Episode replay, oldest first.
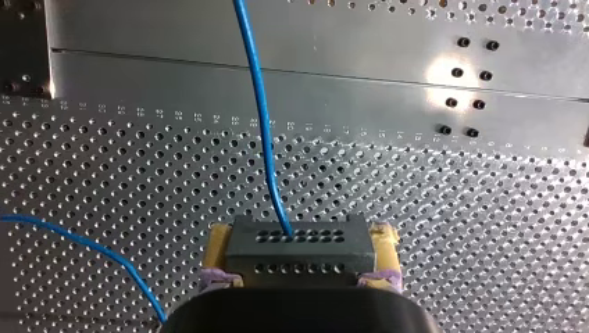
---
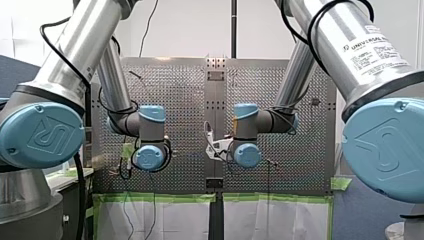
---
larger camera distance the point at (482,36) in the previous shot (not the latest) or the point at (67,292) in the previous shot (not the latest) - The point at (67,292) in the previous shot (not the latest).
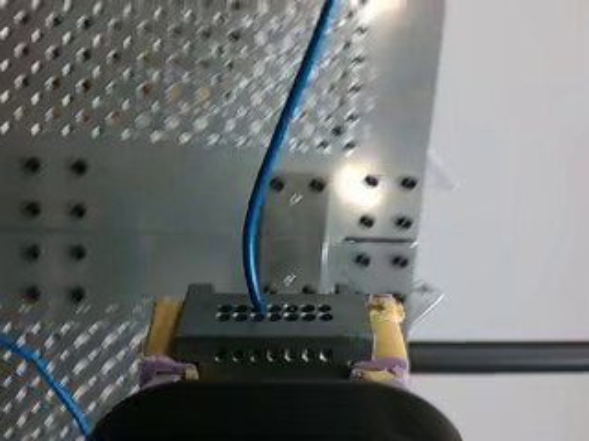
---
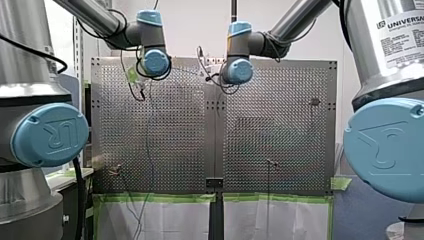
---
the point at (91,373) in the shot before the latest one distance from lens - 404 millimeters.
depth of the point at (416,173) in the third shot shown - 426 millimeters.
